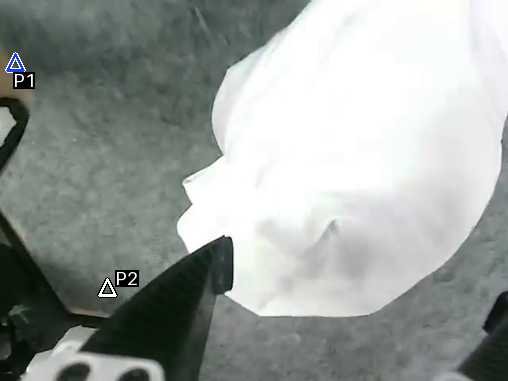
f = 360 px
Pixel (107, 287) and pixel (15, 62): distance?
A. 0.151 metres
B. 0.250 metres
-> A.
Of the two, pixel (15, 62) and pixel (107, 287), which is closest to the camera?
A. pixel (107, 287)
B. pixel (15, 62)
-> B.
